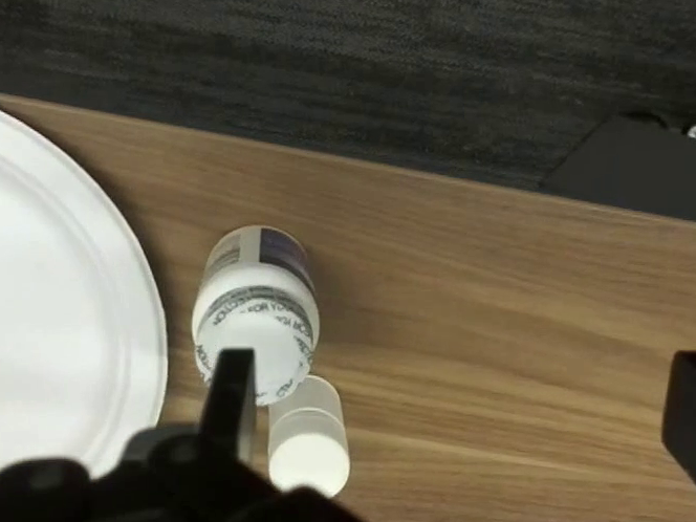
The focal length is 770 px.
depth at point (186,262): 0.3 m
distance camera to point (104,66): 1.3 m
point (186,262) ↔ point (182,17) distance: 1.1 m
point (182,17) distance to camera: 1.3 m
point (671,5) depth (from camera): 1.4 m
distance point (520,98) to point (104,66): 0.7 m
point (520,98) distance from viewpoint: 1.4 m
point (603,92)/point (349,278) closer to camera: point (349,278)
